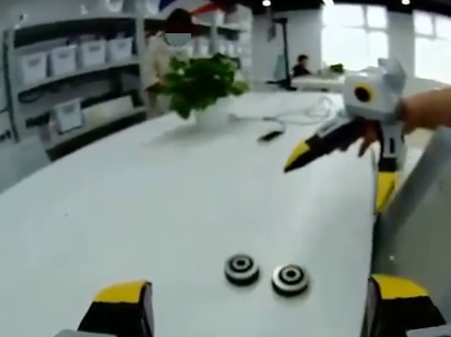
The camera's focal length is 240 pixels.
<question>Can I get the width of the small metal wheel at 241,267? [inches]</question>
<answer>Something like 1.6 inches.</answer>
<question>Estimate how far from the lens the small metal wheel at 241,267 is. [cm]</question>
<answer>About 26.9 centimetres.</answer>
